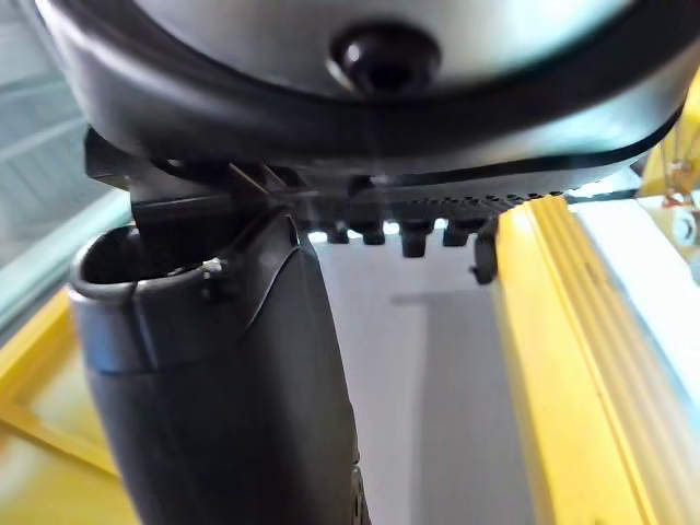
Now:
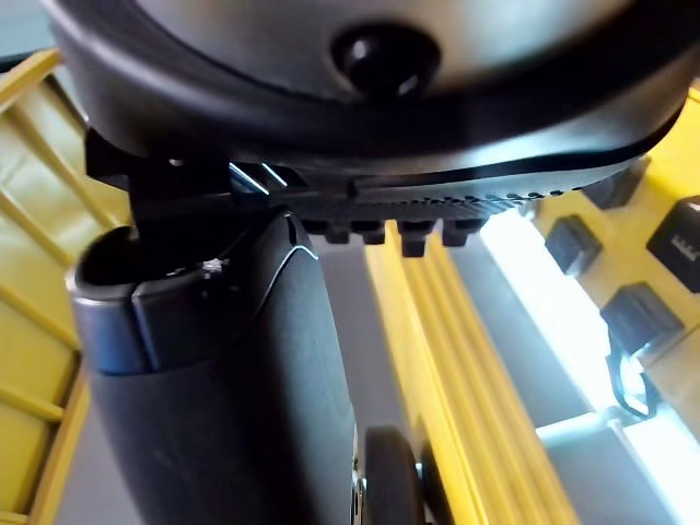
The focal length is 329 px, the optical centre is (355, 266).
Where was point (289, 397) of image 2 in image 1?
on the gripper
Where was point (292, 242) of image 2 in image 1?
on the gripper
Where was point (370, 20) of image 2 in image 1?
on the gripper
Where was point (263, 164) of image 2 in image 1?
on the gripper
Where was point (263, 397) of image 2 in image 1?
on the gripper
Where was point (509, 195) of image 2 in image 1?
on the gripper
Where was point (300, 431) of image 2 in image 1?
on the gripper
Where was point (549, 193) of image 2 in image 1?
on the gripper
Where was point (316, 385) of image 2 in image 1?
moved
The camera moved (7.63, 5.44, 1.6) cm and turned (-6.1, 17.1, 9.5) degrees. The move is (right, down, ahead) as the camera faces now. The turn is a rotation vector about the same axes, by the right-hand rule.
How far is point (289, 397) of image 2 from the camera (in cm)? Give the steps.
Match in image 1: it moves with the camera, so can't triangulate
Depth by eye ≈ 6.5 cm
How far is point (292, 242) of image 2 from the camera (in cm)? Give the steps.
Match in image 1: it moves with the camera, so can't triangulate
Depth by eye ≈ 7.4 cm
